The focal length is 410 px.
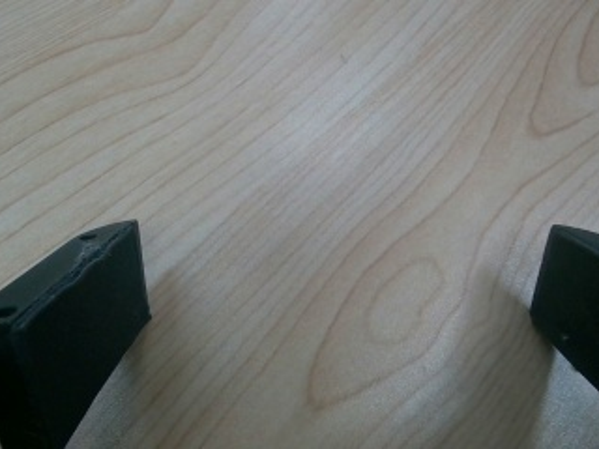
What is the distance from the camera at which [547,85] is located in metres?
0.127

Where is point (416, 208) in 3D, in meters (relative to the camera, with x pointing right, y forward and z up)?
(0.031, 0.108, 0.004)

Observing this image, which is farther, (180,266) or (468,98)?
(468,98)

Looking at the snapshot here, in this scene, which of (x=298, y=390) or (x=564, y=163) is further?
(x=564, y=163)

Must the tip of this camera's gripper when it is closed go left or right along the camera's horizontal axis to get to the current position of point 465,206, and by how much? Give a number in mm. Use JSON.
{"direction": "right", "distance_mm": 34}

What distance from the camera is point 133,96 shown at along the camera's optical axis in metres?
0.123

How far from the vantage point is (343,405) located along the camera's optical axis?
87 millimetres

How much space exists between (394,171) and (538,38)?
7.6 cm

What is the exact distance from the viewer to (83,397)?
0.216ft

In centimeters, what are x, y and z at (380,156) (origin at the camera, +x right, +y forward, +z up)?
(2.3, 11.4, 1.9)

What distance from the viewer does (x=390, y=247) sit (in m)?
0.103

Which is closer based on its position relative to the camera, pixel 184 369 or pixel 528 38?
pixel 184 369

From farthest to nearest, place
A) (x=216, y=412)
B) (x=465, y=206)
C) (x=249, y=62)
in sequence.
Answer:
1. (x=249, y=62)
2. (x=465, y=206)
3. (x=216, y=412)

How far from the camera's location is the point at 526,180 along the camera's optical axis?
0.112 meters

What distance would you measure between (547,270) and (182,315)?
0.262 ft

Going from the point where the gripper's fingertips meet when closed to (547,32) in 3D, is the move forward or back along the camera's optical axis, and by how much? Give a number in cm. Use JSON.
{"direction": "forward", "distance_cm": 2.4}

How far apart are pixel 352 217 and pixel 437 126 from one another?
0.132 feet

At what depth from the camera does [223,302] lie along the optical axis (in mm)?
97

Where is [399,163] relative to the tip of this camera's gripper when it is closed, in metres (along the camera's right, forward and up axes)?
(0.017, 0.001, 0.024)

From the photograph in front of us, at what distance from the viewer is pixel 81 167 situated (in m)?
0.111

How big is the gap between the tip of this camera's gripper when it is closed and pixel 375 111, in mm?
43

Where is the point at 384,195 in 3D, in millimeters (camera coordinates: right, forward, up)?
(23, 109, 8)

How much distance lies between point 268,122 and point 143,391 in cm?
7.7

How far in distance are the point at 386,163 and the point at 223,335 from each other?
63mm

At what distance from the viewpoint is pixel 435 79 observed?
127 mm

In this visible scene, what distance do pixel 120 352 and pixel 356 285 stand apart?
0.176 feet

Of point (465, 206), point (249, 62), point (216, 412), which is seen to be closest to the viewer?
point (216, 412)
